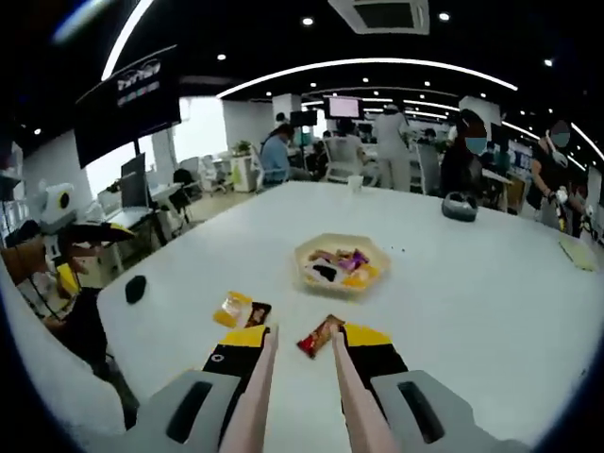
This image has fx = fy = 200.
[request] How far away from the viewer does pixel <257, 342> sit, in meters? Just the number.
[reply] 0.08
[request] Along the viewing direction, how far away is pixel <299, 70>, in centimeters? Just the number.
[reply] 322
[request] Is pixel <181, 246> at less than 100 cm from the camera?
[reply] yep
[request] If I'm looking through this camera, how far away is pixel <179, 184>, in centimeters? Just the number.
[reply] 188
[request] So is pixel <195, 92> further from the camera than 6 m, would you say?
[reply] nope
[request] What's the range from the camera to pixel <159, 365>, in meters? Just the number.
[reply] 0.21
